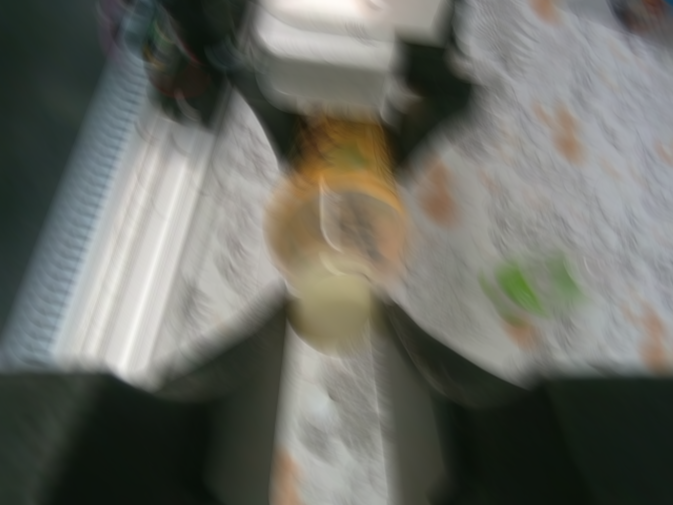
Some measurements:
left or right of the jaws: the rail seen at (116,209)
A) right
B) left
B

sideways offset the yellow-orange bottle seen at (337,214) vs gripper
0.1 cm right

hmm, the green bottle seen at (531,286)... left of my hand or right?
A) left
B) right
B

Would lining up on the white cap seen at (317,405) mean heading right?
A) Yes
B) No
B

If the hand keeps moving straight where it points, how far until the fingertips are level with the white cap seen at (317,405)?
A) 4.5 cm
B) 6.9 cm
B

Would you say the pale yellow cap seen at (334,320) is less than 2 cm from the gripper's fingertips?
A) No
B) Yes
B

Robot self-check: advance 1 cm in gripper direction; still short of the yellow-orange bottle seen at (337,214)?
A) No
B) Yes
B

